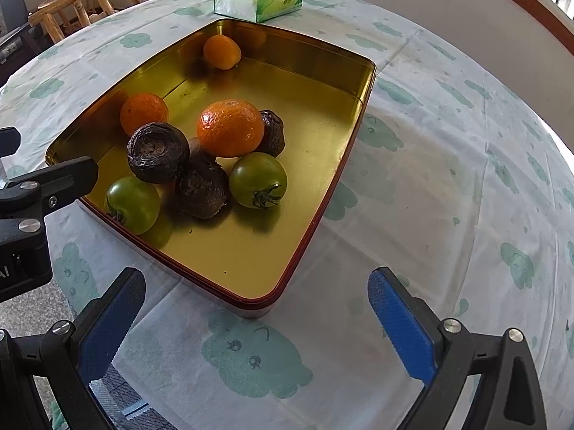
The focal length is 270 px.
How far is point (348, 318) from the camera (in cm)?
14.1
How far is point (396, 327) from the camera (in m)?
0.077
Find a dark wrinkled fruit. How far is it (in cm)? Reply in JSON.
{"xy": [158, 149], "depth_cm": 14.7}
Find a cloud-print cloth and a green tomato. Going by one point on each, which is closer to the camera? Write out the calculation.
Cloud-print cloth: pixel (457, 190), depth ≈ 19.6 cm
Green tomato: pixel (257, 177), depth ≈ 15.6 cm
Comparison: 15.6 < 19.6
Closer to the camera: green tomato
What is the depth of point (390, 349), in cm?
12.9
